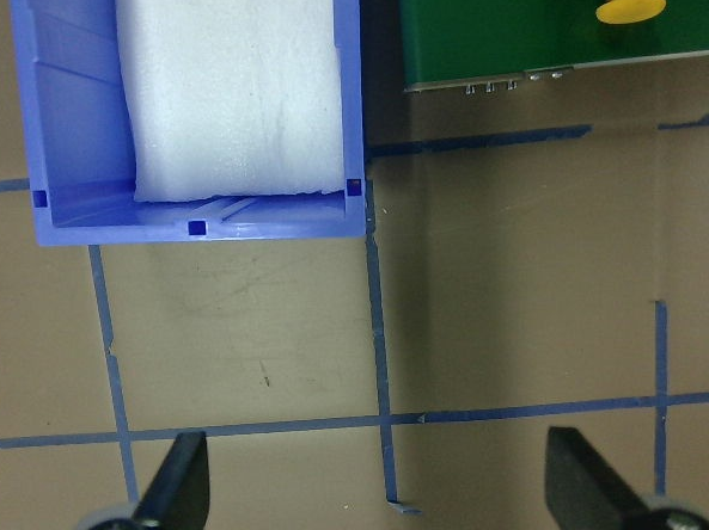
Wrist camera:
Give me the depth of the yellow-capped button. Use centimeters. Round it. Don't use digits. Thirty-five centimetres
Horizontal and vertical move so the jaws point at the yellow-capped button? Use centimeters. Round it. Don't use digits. Right eighteen centimetres / up nineteen centimetres
